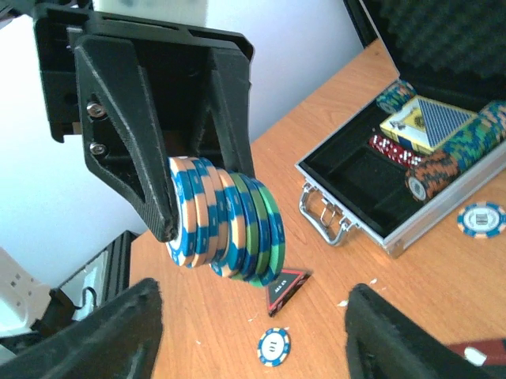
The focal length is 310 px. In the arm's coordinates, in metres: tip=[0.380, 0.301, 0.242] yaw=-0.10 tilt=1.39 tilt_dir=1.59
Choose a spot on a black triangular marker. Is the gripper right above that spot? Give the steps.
Black triangular marker: pixel (284, 287)
Where the gripper would land: below the picture
Gap right in the picture ≈ -0.103 m
Gap up in the picture ≈ 0.153 m
Picture right, in the arm's axes = (cos(yaw), sin(yaw)) = (cos(-0.10), sin(-0.10)) = (0.995, -0.100)
Picture up, in the arm's axes = (-sin(yaw), cos(yaw)) = (0.100, 0.995)
Move = gap right · picture right + gap up · picture up = -0.103 · (0.995, -0.100) + 0.153 · (0.100, 0.995) = (-0.087, 0.163) m
Goal = tip + move = (0.380, 0.301) + (-0.087, 0.163) = (0.293, 0.464) m
Distance to move = √((-0.087)² + 0.163²) = 0.185 m
Lined up (within 0.02 m)? 0.185 ≥ 0.02, so no
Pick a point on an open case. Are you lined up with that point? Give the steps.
Open case: pixel (351, 185)
Where the gripper would land: below the picture
Gap right in the picture ≈ 0.009 m
Gap up in the picture ≈ 0.267 m
Picture right, in the arm's axes = (cos(yaw), sin(yaw)) = (cos(-0.10), sin(-0.10)) = (0.995, -0.100)
Picture up, in the arm's axes = (-sin(yaw), cos(yaw)) = (0.100, 0.995)
Move = gap right · picture right + gap up · picture up = 0.009 · (0.995, -0.100) + 0.267 · (0.100, 0.995) = (0.036, 0.265) m
Goal = tip + move = (0.380, 0.301) + (0.036, 0.265) = (0.416, 0.566) m
Distance to move = √(0.036² + 0.265²) = 0.267 m
Lined up (within 0.02 m)? 0.267 ≥ 0.02, so no
